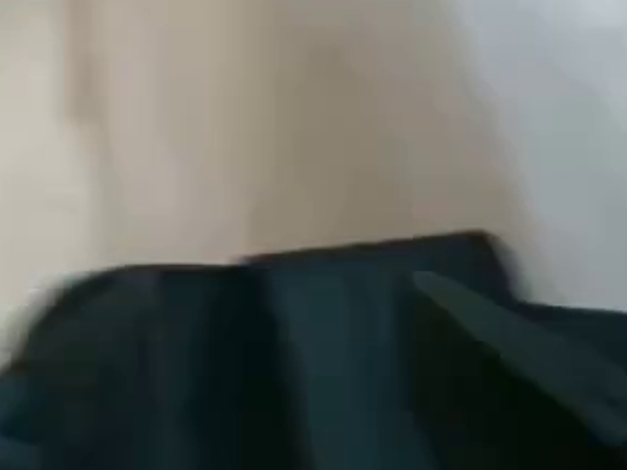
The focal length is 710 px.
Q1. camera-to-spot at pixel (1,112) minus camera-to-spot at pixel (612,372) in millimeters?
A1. In this image, the spot at pixel (1,112) is behind the spot at pixel (612,372) by roughly 126 mm.

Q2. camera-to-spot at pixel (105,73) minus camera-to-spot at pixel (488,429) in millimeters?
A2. In this image, the spot at pixel (105,73) is behind the spot at pixel (488,429) by roughly 147 mm.

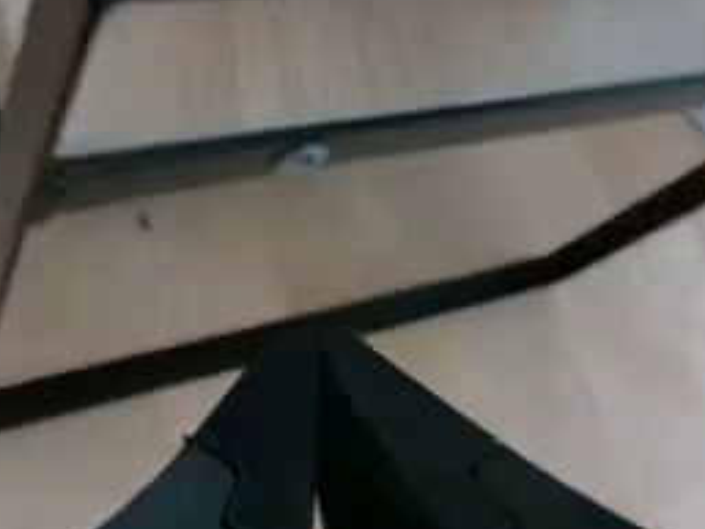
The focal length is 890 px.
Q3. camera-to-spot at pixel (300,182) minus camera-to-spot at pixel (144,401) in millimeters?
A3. In this image, the spot at pixel (300,182) is behind the spot at pixel (144,401) by roughly 46 mm.

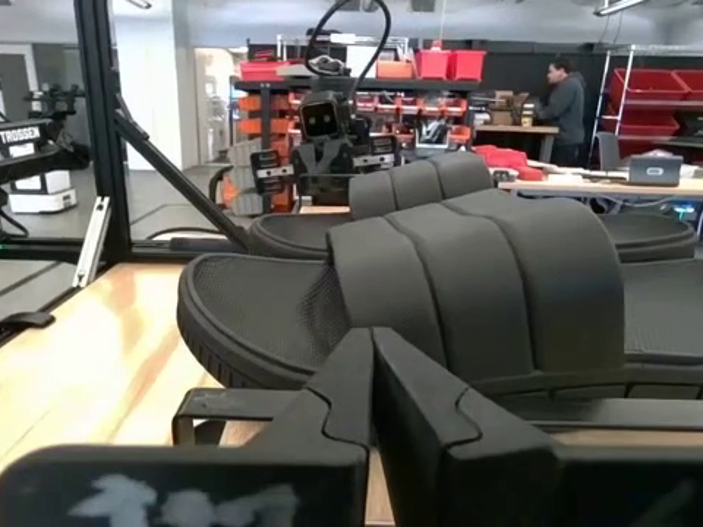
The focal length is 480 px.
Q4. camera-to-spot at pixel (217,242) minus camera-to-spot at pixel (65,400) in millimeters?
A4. In this image, the spot at pixel (217,242) is behind the spot at pixel (65,400) by roughly 362 mm.

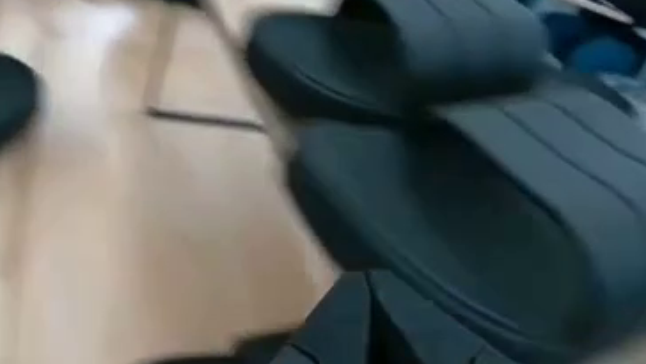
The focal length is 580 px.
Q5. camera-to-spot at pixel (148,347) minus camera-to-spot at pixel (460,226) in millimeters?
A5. In this image, the spot at pixel (148,347) is behind the spot at pixel (460,226) by roughly 90 mm.

